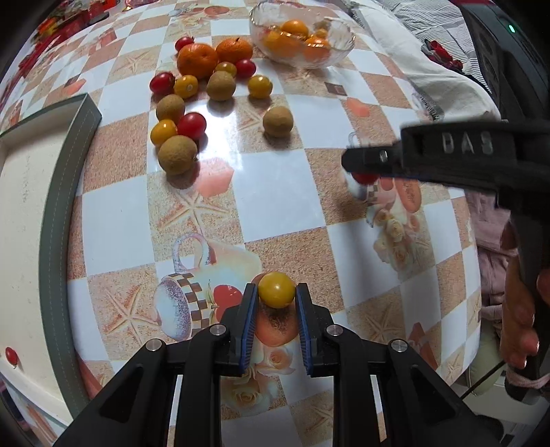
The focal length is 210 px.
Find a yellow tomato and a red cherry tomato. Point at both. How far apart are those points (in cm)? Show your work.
Yellow tomato: pixel (275, 287), depth ≈ 11.4 cm
Red cherry tomato: pixel (191, 124), depth ≈ 12.9 cm
Difference across the image ≈ 12.3 cm
Depth difference = 12.9 - 11.4 = 1.5 cm
Straight-line distance = sqrt(difference across the image^2 + depth difference^2) = sqrt(12.3^2 + 1.5^2) = 12.4 cm
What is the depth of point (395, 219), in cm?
17.8
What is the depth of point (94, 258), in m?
0.113
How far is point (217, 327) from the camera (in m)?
0.075
